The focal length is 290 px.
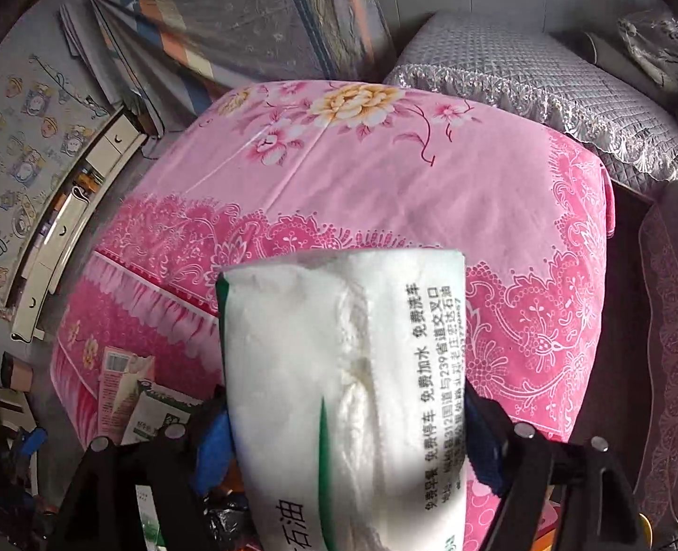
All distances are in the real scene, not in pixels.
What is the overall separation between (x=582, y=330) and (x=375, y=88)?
42.4 centimetres

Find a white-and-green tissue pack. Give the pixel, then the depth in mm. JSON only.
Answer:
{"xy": [350, 376], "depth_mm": 77}

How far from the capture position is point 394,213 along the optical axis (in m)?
0.271

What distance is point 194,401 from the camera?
23.0 cm

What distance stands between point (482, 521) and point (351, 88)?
1.816 ft

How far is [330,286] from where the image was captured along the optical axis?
0.082 m

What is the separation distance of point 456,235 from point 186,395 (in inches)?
11.56

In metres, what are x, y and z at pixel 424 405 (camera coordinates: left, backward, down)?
(-0.026, -0.078, 0.039)

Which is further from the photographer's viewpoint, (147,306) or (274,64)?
(274,64)

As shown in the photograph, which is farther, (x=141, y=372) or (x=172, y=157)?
(x=172, y=157)

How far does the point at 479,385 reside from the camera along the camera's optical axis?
18.4 centimetres

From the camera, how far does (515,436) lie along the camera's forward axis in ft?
0.209

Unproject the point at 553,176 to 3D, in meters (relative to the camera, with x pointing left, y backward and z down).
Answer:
(-0.236, -0.243, -0.117)

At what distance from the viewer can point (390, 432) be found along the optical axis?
7.5 centimetres

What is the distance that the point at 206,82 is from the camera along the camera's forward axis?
128.3 cm

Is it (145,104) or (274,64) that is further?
(145,104)

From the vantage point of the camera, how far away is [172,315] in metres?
0.284

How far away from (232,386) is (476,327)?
185mm
